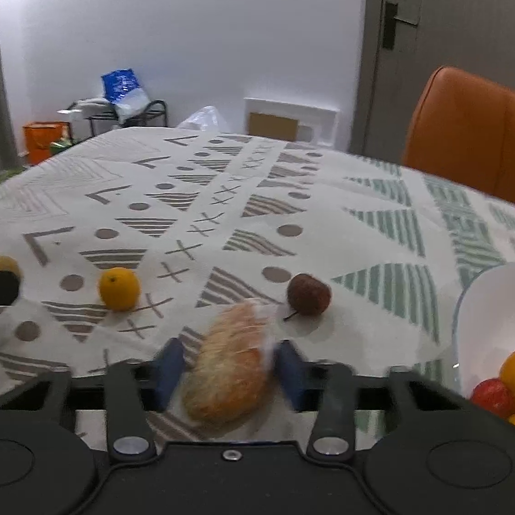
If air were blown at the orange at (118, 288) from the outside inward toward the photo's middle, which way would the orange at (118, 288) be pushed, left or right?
right

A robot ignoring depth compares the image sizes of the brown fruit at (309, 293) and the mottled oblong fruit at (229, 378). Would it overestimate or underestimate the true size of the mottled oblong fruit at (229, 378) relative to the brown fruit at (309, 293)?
overestimate

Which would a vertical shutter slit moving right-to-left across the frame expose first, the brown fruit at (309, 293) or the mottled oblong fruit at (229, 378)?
the brown fruit

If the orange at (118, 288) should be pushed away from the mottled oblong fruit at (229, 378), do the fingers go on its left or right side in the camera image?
right

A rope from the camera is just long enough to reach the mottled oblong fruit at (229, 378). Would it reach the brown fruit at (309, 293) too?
no

